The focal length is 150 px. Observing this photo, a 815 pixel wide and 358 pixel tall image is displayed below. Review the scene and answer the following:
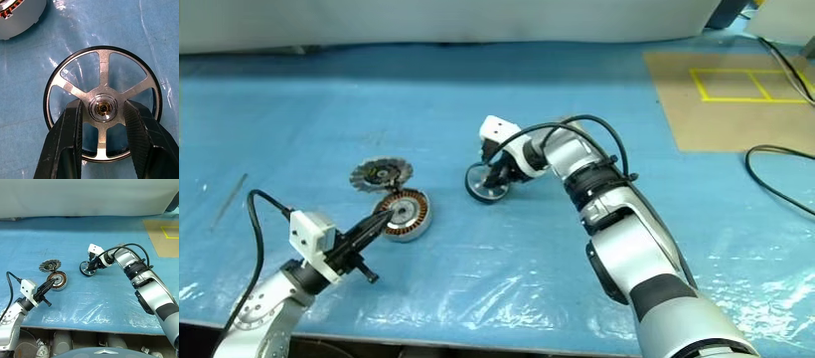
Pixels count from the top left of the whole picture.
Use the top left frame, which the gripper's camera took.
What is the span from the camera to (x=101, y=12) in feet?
0.491

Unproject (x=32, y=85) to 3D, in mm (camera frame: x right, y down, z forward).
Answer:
(-53, -4, 137)

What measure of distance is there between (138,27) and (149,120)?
0.104 m

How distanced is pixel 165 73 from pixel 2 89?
0.497 ft

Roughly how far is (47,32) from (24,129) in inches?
3.83

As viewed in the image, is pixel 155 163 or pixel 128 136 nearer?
pixel 155 163

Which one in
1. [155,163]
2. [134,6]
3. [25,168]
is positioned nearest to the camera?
[155,163]

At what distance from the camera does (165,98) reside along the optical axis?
12.5 centimetres

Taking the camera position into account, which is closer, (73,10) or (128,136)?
(128,136)

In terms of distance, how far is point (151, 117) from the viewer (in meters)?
0.072

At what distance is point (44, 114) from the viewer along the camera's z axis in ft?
0.310

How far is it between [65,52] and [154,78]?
0.085 metres

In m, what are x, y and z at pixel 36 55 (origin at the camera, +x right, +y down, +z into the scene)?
(-0.052, -0.033, 0.144)

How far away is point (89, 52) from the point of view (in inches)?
3.81

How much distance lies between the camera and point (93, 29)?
14.6 cm

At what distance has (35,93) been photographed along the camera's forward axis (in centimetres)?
13.5

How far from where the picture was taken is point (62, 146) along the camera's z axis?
5.9 centimetres
